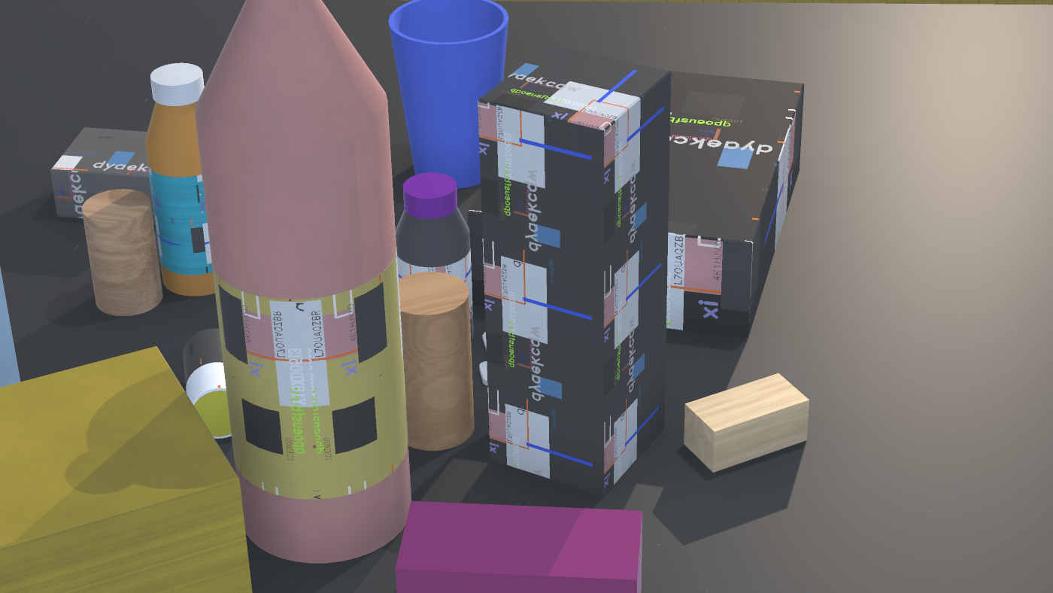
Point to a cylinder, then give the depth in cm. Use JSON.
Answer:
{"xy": [122, 252], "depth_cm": 122.5}

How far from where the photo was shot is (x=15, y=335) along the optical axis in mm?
1232

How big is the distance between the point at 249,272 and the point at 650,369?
0.241 meters

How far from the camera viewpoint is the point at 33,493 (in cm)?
95.2

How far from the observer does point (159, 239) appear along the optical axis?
4.128 feet

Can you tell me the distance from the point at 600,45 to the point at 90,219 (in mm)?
477

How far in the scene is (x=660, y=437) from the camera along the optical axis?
113.3 cm

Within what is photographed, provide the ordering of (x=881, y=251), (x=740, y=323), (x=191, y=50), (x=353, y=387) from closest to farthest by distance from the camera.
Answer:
(x=353, y=387)
(x=740, y=323)
(x=881, y=251)
(x=191, y=50)

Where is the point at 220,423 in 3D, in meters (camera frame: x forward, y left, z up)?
(1.134, 0.165, -0.068)

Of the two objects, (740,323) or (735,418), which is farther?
(740,323)

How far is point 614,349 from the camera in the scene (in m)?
1.052

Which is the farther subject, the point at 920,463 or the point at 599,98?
the point at 920,463

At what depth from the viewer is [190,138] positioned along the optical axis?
1214mm

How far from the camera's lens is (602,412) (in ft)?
3.480

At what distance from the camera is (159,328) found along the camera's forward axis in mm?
1236

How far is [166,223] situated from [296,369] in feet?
0.945

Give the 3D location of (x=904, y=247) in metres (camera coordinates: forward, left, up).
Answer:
(1.298, -0.233, 0.030)

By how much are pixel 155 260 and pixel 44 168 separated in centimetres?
20.2
